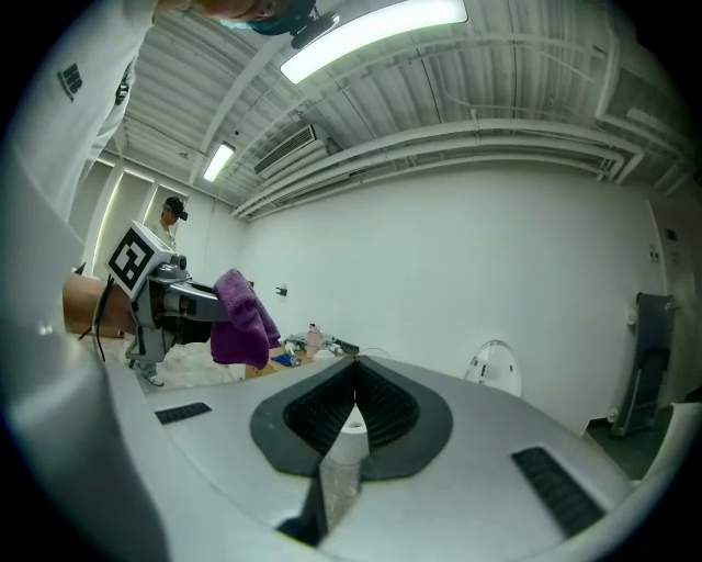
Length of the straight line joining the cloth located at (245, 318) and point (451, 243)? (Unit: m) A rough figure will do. 1.5
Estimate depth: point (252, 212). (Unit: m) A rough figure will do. 3.6
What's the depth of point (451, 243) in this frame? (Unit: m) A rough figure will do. 1.3
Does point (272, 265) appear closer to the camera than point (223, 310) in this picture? No.
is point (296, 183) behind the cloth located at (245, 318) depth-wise Yes.
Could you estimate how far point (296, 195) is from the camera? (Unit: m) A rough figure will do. 2.6
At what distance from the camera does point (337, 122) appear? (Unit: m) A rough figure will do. 1.4
